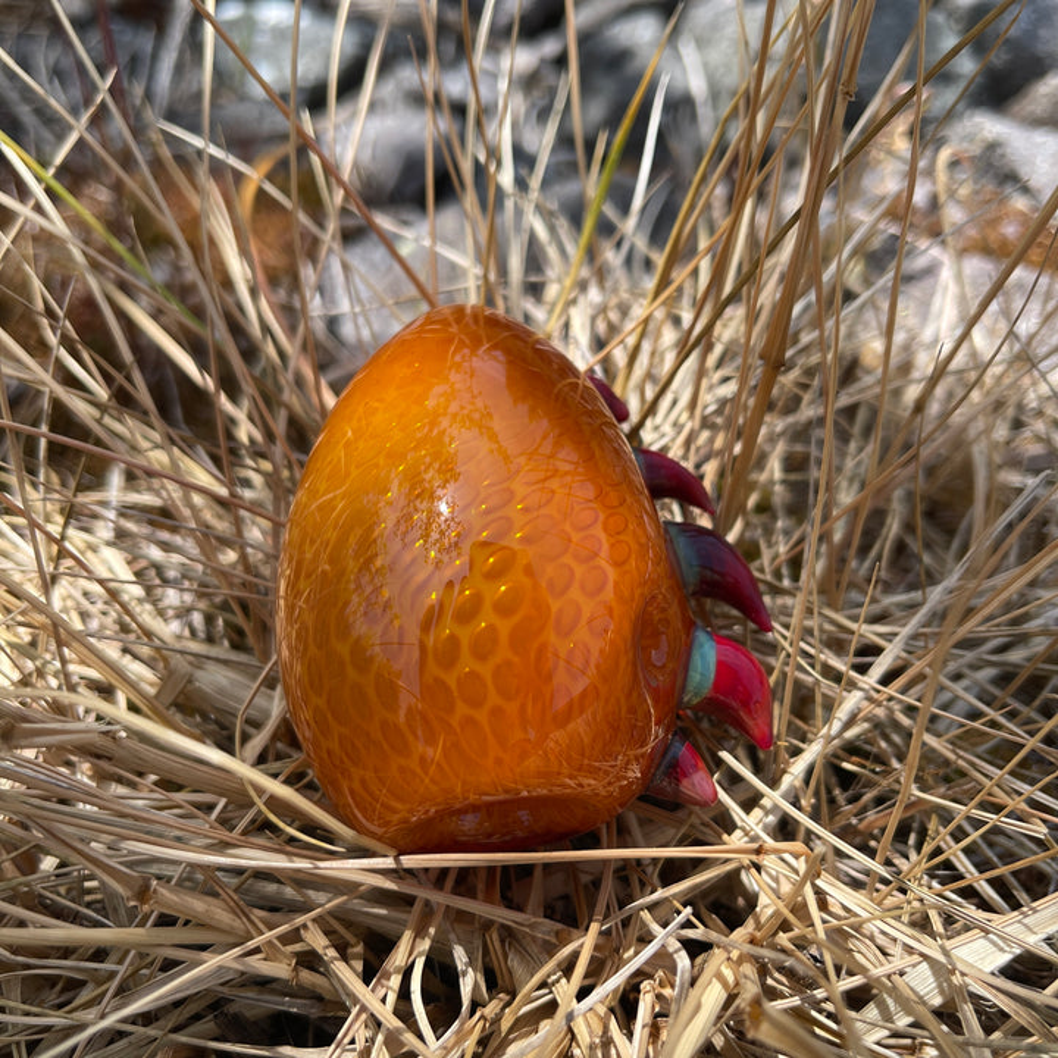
- To pick up the orange glass egg, how wide is it across? (Unit: cm)
- My estimate is 7.6 cm.
- distance from camera to the orange glass egg? (Unit: cm)
- 27.2 cm, roughly.
